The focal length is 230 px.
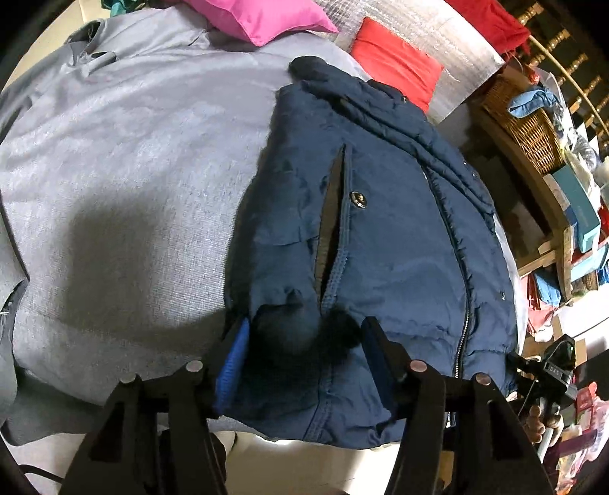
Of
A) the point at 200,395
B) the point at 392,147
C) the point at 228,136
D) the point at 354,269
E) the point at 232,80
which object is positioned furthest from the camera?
the point at 392,147

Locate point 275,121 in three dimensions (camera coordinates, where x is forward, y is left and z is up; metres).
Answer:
(0.200, 0.028, 0.138)

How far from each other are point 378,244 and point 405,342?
0.231 ft

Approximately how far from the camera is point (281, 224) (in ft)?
0.438

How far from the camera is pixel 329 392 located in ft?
0.347

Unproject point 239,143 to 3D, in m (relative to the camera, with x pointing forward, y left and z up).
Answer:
(0.167, 0.052, 0.095)

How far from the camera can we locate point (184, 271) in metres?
0.114

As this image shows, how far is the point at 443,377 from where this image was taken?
0.063 metres

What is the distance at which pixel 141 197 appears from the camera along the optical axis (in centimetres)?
11.5

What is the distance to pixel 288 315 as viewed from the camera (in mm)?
110

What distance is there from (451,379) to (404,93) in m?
0.914

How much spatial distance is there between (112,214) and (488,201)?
0.568m

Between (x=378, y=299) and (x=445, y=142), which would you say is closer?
(x=378, y=299)

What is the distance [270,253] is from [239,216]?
0.120ft

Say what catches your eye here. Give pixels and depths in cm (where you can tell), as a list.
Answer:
- pink pillow (263, 19)
- wicker basket (529, 126)
- red cushion (396, 63)
- silver foil mat (456, 41)
- grey cloth (133, 160): 12.0 cm
- navy padded jacket (380, 236): 16.3 cm

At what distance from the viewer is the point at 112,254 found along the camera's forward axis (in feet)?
0.318

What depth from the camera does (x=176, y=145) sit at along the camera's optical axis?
140mm

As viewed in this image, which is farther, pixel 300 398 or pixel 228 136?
pixel 228 136
